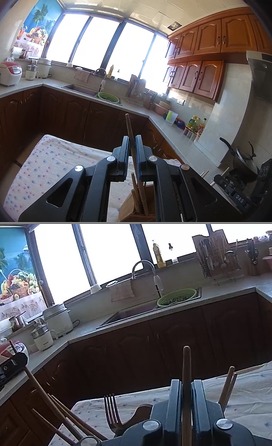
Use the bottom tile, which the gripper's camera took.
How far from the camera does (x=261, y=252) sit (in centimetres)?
129.0

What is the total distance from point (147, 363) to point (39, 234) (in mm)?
2127

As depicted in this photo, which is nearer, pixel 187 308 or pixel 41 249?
pixel 187 308

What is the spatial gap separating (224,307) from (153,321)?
0.462 meters

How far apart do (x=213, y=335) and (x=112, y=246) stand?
1406mm

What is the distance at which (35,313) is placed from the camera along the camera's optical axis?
2138 mm

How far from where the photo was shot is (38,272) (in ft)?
7.429

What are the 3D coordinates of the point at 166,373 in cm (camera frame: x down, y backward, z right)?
(28.0, -142.9, 21.4)

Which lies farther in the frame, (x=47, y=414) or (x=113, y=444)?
(x=47, y=414)

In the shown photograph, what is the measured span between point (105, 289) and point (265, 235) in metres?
1.578

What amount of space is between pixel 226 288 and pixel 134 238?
109.0 centimetres

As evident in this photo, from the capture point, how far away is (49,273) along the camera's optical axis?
2.289 m

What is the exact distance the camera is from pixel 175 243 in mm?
1746

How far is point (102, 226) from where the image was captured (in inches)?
75.56

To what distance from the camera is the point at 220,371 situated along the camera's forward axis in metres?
1.302

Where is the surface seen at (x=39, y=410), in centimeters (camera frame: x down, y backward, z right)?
(47.7, -115.3, -66.0)

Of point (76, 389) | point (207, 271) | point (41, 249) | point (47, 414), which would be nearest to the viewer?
point (47, 414)

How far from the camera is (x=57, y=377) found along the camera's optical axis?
139.6cm

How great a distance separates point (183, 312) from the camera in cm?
122.5

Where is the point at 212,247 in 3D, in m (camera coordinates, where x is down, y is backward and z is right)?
(-0.658, -1.331, 0.544)

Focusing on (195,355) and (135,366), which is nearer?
(195,355)

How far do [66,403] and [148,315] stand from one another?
88.2cm

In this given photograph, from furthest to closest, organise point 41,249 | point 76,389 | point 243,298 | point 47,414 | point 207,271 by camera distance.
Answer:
1. point 41,249
2. point 76,389
3. point 207,271
4. point 47,414
5. point 243,298
